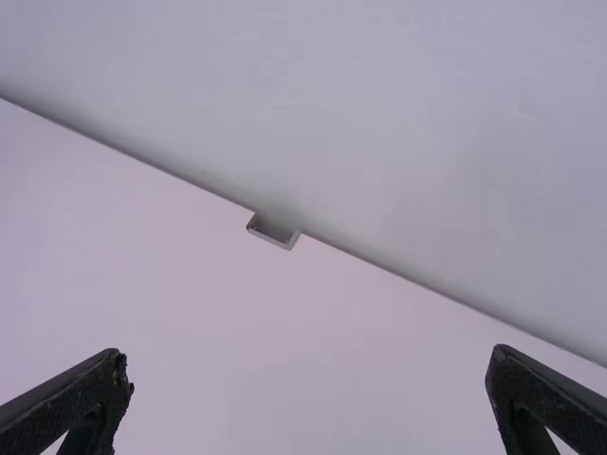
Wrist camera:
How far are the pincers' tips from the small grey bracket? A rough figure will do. 40 centimeters
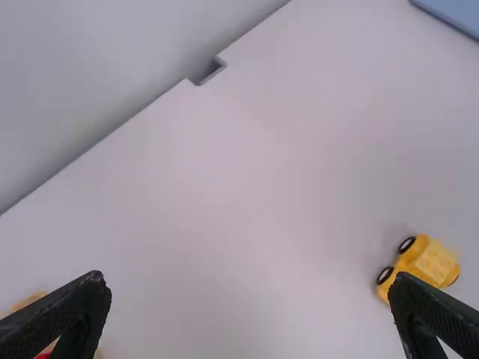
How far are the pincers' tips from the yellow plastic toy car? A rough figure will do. 31 centimeters
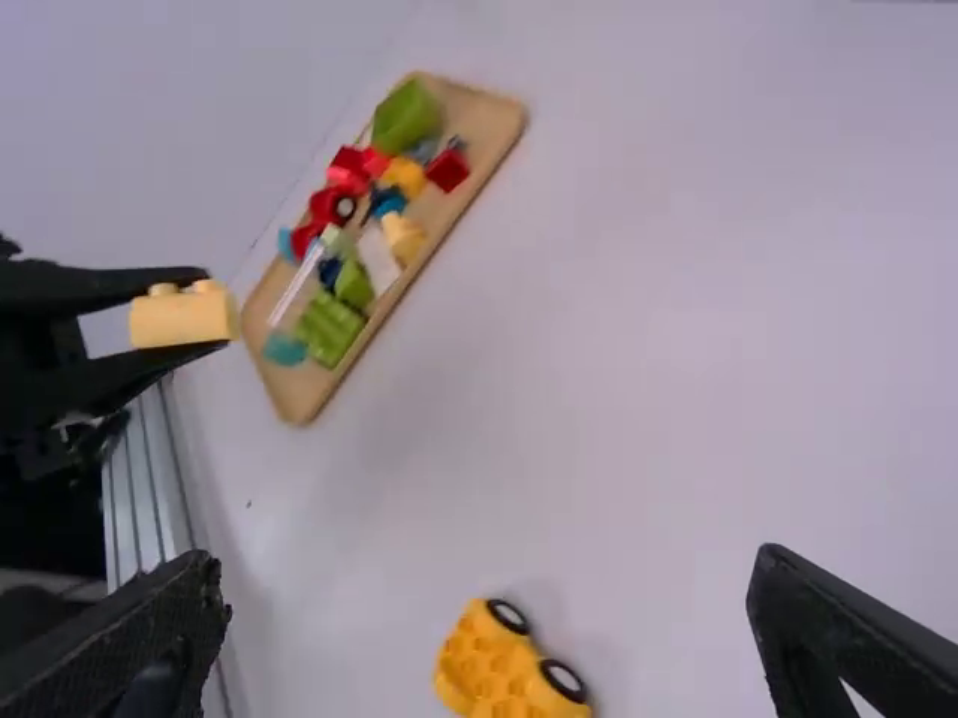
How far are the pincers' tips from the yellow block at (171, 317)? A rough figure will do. 17 centimeters
